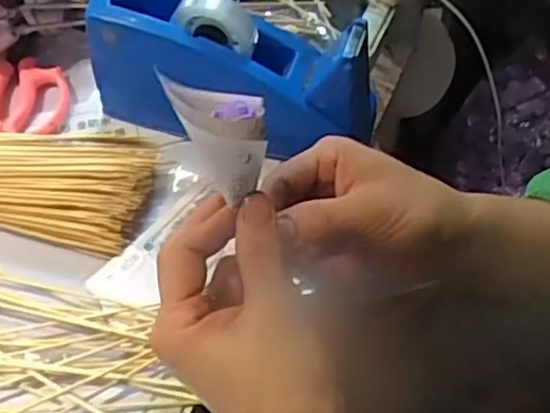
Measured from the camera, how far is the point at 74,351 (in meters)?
0.448

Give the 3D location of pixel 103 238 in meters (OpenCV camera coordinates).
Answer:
(-0.117, 0.021, 0.486)

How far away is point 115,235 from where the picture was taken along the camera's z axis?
1.597ft

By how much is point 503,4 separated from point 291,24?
52.0 centimetres

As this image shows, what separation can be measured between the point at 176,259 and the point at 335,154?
10.0cm

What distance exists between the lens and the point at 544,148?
3.181ft

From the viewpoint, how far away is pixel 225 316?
305 mm

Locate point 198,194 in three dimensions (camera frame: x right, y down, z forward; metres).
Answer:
(-0.056, -0.009, 0.517)

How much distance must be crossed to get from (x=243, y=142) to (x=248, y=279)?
0.060 meters

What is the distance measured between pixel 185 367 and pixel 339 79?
25.8 cm

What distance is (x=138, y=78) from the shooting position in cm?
53.0

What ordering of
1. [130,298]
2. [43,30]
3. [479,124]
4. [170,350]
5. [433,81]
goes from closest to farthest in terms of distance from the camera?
[170,350]
[130,298]
[43,30]
[433,81]
[479,124]

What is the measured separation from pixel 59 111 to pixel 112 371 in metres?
0.231

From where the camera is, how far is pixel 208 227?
0.319 m

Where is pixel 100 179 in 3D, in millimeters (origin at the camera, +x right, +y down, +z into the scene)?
(-121, -19, 491)

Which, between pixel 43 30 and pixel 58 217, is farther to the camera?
pixel 43 30

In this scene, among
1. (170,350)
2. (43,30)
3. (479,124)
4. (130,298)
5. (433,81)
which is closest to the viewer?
(170,350)

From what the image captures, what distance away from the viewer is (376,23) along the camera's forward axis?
641mm

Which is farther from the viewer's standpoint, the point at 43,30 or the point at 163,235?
the point at 43,30

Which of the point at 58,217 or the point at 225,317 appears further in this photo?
the point at 58,217

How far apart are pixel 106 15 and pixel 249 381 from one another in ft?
1.018

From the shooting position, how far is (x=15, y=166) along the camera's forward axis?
19.41 inches

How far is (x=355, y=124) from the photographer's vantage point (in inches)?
20.77
